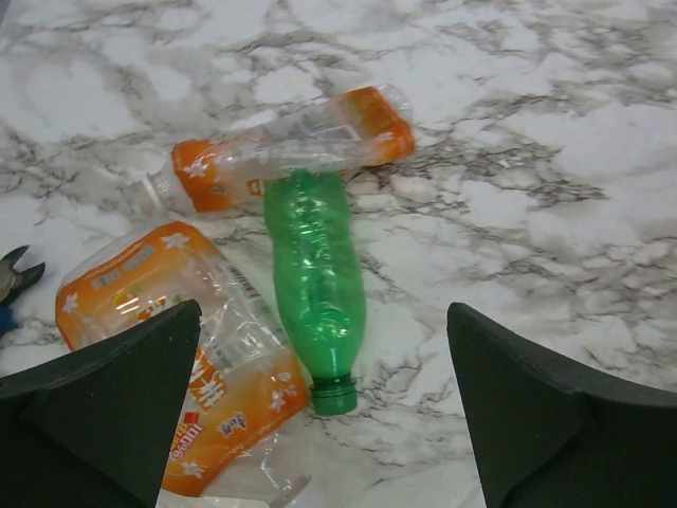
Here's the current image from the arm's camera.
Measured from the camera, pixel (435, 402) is 295 millimetres away.
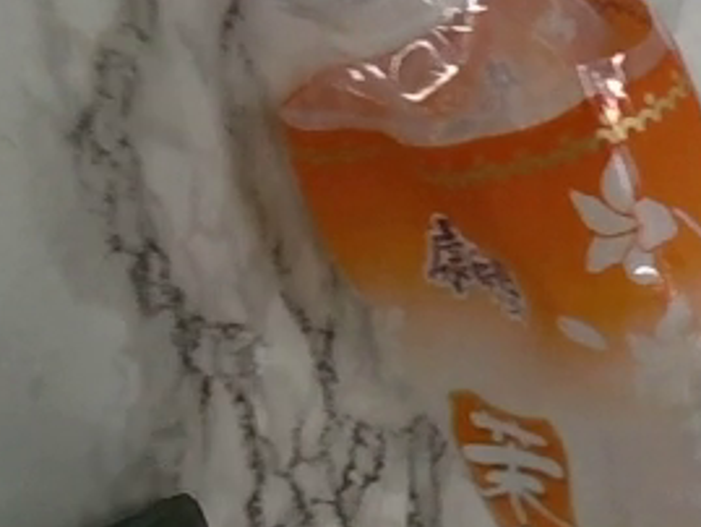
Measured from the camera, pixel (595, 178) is 115 millimetres away.
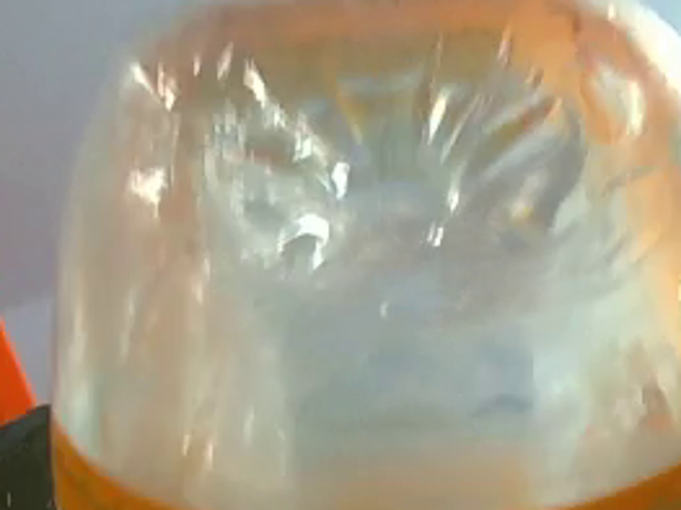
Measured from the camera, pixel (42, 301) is 991 millimetres away.
